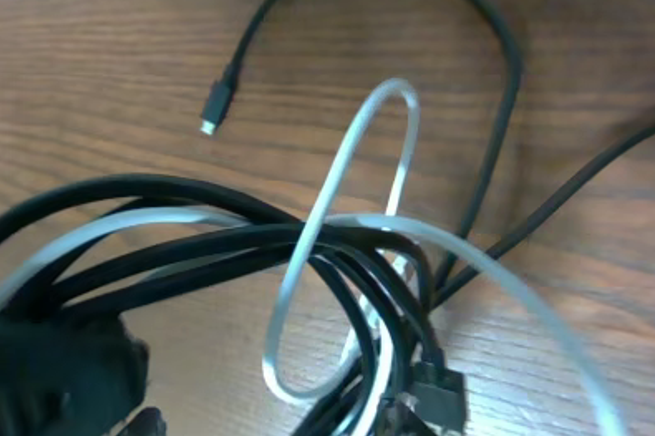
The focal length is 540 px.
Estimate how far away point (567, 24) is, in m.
0.199
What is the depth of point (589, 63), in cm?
19.6
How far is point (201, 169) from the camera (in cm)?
29.1
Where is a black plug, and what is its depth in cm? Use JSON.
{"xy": [436, 388], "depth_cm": 13.1}
